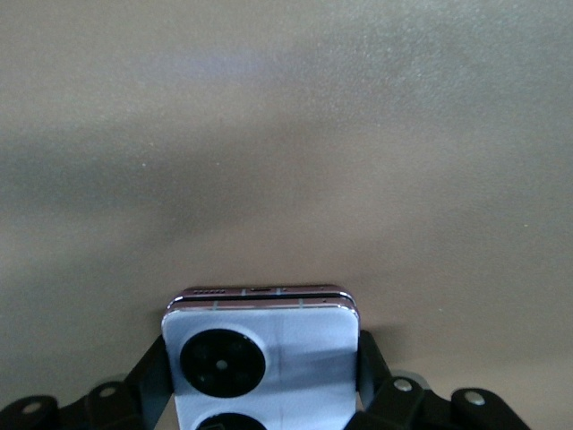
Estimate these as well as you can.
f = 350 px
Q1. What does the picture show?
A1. A pale lavender folding phone with round black camera lenses sits between two black gripper fingers above a plain greyish-beige surface.

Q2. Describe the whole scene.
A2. A black two-fingered gripper reaches in from the bottom edge, with its fingers on either side of a pale lavender folded phone. The phone's back faces the camera, showing two large round black lenses, the lower one cut off by the frame. The rest of the view is a smooth, empty greyish-beige surface with soft shadows and faint reflections.

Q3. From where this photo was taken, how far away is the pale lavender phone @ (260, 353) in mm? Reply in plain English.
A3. Looks like 131 millimetres.

